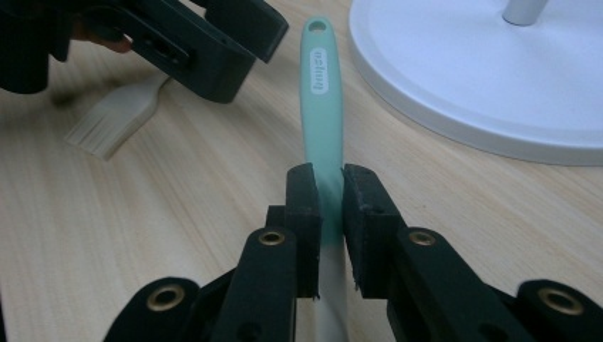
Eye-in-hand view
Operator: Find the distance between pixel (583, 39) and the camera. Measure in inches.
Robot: 6.9 inches
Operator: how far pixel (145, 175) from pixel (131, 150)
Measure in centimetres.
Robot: 2.2 centimetres
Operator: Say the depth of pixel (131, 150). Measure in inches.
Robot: 6.6 inches
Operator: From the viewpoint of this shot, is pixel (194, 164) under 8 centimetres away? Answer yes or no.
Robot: no
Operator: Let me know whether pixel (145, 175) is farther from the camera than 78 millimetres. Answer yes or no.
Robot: yes
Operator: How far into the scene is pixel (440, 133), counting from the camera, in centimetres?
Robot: 15.6 centimetres
